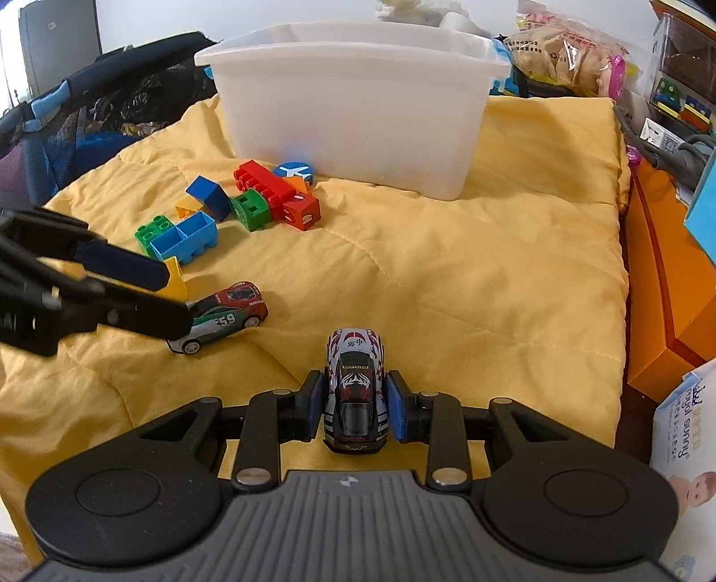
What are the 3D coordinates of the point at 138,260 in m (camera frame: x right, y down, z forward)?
(-0.115, -0.022, 0.151)

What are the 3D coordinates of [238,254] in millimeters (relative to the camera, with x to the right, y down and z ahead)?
(-82, -33, 225)

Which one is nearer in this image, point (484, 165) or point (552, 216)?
point (552, 216)

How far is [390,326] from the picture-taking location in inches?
7.20

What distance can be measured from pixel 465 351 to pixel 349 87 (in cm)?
20.2

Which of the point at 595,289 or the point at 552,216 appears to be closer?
the point at 595,289

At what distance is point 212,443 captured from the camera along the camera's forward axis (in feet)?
0.239

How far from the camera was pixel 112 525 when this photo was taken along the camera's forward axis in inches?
1.29

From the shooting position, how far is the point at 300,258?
0.722 ft

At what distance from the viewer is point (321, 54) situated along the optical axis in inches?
7.38

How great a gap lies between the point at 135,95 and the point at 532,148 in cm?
113.2

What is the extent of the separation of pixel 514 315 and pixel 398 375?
0.102 meters

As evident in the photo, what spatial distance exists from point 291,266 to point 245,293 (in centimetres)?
4.5

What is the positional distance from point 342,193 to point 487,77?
15.1 centimetres

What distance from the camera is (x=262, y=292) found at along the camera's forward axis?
0.663ft

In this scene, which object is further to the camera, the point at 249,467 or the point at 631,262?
the point at 631,262

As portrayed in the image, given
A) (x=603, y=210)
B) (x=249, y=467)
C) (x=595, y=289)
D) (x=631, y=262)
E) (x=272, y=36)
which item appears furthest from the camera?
(x=272, y=36)

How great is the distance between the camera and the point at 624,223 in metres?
0.282

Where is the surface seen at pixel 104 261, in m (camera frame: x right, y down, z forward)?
(-0.130, -0.020, 0.137)

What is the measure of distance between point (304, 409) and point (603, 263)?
252 millimetres

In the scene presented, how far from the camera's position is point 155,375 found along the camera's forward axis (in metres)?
0.157

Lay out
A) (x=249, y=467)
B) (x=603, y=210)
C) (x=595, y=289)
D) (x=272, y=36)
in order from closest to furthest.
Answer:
1. (x=249, y=467)
2. (x=595, y=289)
3. (x=603, y=210)
4. (x=272, y=36)

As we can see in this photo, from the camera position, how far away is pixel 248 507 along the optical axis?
4.5 cm
